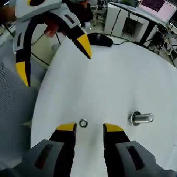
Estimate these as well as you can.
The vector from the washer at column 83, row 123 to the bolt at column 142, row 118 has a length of 128 mm.
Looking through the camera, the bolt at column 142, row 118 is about 122 mm away.
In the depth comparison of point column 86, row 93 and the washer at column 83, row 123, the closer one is the washer at column 83, row 123.
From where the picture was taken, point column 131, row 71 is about 220 mm away.
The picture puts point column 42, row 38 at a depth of 1418 mm.
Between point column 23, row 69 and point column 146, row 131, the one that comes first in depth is point column 23, row 69.
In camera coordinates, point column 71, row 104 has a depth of 179 mm.
